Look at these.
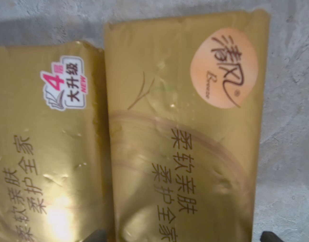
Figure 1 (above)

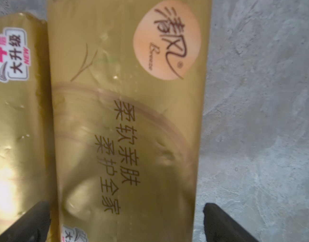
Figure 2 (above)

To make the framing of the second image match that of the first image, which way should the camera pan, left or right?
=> left
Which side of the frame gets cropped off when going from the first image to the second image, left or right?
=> left
